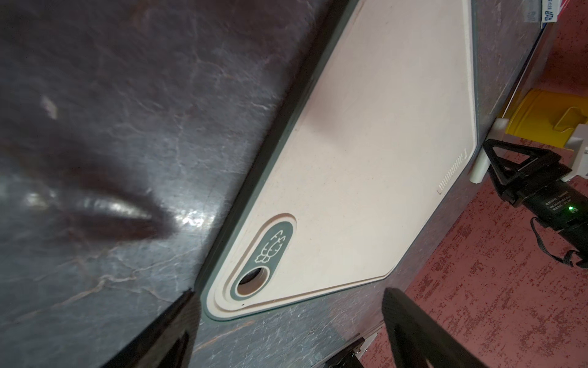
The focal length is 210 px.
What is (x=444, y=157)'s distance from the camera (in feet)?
0.936

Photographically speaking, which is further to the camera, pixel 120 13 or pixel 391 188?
pixel 391 188

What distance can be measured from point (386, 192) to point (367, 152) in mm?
80

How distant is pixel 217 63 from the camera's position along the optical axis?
0.270ft

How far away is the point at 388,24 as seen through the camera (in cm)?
11.7

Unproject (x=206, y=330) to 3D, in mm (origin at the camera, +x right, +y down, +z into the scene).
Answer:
(-66, 107, 159)

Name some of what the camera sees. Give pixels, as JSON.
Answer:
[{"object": "lit green LED", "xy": [571, 208]}]

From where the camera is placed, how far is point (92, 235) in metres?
0.084

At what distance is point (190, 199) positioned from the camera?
0.102m

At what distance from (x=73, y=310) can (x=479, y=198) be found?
3.029 ft

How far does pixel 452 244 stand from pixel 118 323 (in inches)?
34.49

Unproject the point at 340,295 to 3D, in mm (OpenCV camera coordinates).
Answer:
(75, 163, 316)

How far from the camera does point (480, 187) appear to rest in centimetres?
68.2

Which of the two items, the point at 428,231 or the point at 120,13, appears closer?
the point at 120,13

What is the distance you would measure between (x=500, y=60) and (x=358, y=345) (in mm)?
662

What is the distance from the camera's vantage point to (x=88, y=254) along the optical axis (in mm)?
86

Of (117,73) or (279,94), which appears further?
(279,94)

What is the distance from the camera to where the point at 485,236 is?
2.126 feet
